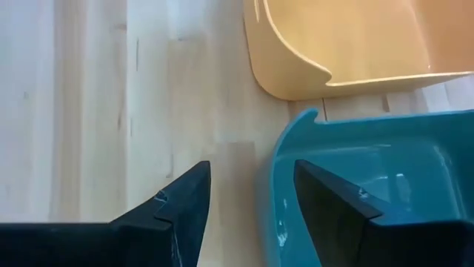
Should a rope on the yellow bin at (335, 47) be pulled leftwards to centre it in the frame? yes
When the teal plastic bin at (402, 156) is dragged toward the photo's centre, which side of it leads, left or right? left
